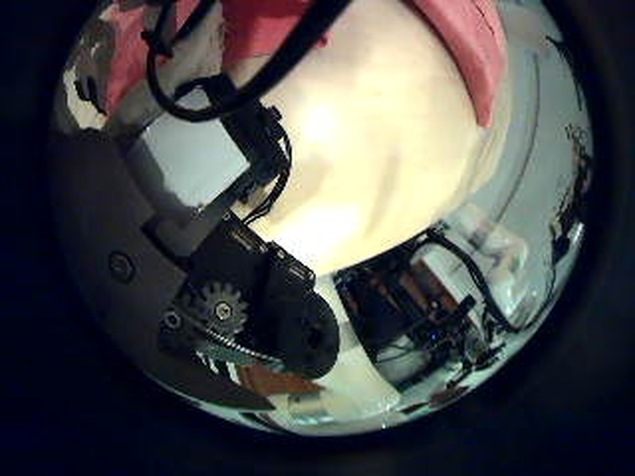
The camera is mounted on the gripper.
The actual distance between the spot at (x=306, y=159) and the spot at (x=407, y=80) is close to 101 mm.
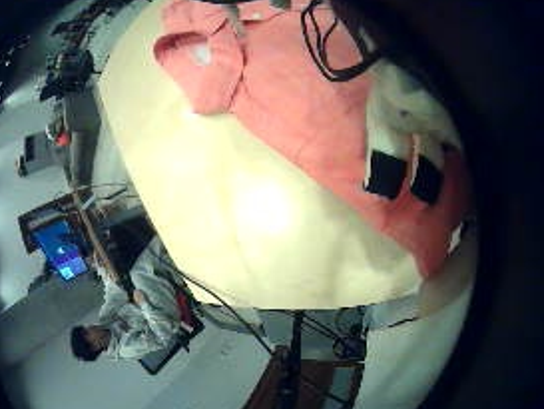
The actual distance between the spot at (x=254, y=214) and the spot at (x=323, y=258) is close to 104 mm.
